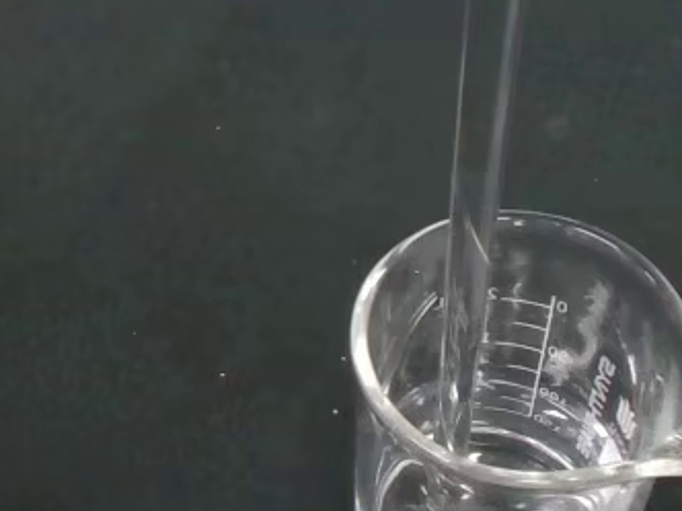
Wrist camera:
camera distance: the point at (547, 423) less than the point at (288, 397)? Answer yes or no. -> yes
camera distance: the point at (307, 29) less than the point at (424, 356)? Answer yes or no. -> no
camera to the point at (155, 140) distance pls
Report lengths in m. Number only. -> 0.427
